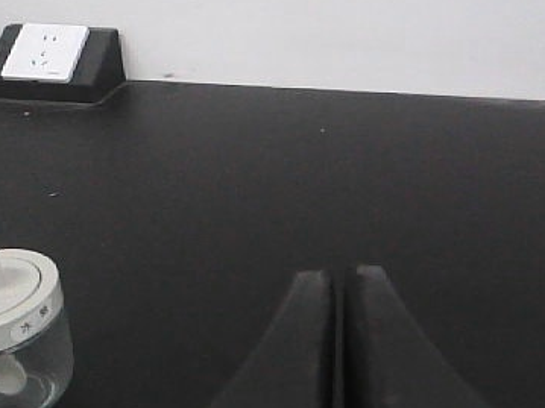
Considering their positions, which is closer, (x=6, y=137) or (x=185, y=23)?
(x=6, y=137)

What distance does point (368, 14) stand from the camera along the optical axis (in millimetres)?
867

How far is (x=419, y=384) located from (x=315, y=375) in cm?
1.2

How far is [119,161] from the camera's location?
0.765 meters

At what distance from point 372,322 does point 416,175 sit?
0.629 meters

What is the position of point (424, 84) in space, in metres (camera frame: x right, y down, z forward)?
(0.184, -0.146, 0.895)

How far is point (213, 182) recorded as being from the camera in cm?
71.8

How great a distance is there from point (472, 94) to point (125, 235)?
0.466 meters

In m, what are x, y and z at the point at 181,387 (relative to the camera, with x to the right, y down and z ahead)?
(-0.055, 0.113, 0.485)

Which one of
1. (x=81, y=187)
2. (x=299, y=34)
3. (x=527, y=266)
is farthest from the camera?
(x=299, y=34)

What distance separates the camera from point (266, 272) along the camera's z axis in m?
0.588

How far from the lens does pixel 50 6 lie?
95.4 cm

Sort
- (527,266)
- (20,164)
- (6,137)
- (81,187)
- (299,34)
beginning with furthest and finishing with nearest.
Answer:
(299,34), (6,137), (20,164), (81,187), (527,266)

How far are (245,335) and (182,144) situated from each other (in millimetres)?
320

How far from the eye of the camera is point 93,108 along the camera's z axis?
89.3cm

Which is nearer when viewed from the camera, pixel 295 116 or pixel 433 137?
pixel 433 137

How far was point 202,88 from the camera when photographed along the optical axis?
3.093ft

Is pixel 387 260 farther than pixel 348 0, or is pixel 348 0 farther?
pixel 348 0

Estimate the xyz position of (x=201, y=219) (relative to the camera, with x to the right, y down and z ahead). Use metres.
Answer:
(-0.061, 0.013, 0.662)

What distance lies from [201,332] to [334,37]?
18.81 inches

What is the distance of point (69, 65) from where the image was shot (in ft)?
2.989

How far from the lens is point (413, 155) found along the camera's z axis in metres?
0.754

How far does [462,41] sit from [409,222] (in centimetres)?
31.6
